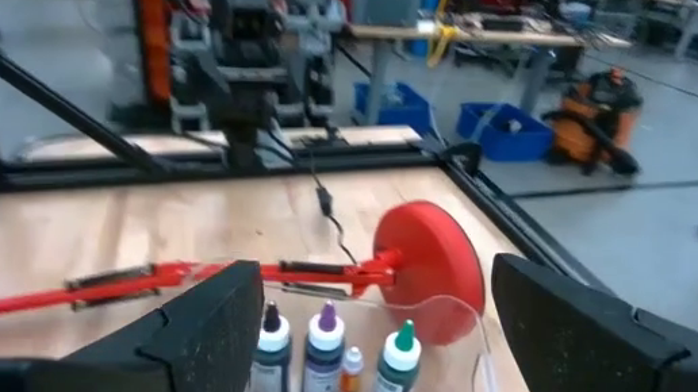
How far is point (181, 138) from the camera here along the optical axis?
835 mm

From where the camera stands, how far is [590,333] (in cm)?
7.1

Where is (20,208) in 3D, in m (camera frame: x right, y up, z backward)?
(-0.467, -0.018, -0.599)

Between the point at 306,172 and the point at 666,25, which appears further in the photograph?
the point at 666,25

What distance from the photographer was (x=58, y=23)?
401.4cm

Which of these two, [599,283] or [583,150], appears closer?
[599,283]

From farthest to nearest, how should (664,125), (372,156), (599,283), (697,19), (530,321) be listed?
1. (697,19)
2. (664,125)
3. (599,283)
4. (372,156)
5. (530,321)

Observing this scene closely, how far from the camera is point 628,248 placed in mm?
2295

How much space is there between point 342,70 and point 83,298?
4.147 meters

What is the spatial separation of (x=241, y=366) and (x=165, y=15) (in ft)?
9.023

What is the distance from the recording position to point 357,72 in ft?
14.231

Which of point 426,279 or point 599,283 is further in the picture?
point 599,283

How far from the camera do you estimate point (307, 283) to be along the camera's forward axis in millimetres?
455

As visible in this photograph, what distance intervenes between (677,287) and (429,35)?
177.7 cm

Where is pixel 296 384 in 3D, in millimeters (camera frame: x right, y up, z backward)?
(-50, -182, -416)

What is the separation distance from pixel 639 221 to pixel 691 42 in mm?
4924

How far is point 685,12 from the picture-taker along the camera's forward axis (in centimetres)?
563.4

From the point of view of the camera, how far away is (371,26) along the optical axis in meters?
2.418

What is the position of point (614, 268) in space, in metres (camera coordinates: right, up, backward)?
(1.293, -0.353, -2.141)

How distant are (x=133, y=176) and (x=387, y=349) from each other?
1.704 ft

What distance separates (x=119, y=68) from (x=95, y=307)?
2.786 metres

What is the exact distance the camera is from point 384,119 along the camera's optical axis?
3.101 meters

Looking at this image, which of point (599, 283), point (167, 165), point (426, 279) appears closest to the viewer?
point (426, 279)
